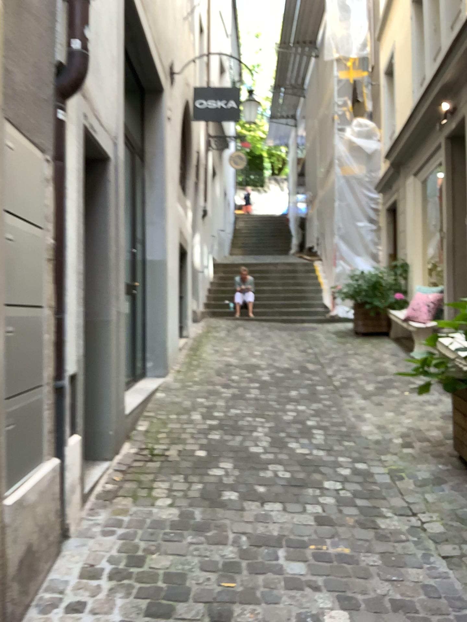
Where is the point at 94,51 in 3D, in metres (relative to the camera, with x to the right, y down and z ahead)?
(-0.87, -1.61, 3.26)

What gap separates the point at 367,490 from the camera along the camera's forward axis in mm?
2973

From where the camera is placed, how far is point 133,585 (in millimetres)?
2043

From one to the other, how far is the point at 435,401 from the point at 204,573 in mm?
3083

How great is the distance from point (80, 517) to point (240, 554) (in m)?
0.81

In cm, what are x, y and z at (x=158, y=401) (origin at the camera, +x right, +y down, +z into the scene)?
(-67, 81, 462)

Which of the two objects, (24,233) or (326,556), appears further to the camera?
(326,556)

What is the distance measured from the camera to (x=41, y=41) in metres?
2.13

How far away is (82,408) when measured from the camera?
129 inches

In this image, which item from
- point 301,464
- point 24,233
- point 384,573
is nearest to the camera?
point 24,233

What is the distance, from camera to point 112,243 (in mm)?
3531

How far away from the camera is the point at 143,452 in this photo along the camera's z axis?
346 centimetres

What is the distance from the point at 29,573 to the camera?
75.1 inches

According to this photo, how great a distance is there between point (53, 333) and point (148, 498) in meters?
1.11

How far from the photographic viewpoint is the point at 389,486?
3.04 meters

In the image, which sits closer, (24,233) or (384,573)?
(24,233)

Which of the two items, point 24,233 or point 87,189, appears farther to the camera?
point 87,189

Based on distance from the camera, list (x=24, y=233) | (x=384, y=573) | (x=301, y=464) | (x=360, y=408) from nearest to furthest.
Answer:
1. (x=24, y=233)
2. (x=384, y=573)
3. (x=301, y=464)
4. (x=360, y=408)

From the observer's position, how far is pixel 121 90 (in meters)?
3.61

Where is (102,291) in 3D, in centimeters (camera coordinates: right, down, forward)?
(-87, -12, 343)

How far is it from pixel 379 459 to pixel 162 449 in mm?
1432

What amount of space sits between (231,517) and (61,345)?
1.20 meters

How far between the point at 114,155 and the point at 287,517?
2465 mm
